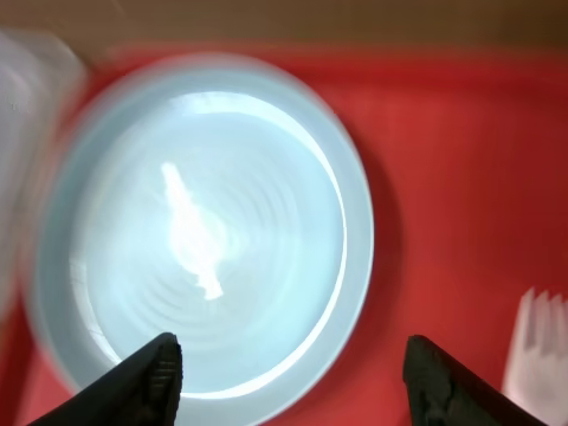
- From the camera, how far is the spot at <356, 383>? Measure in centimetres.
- 17.3 centimetres
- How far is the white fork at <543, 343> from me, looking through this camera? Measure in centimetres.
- 15.3 centimetres
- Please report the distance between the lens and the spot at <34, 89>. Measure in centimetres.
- 25.7 centimetres
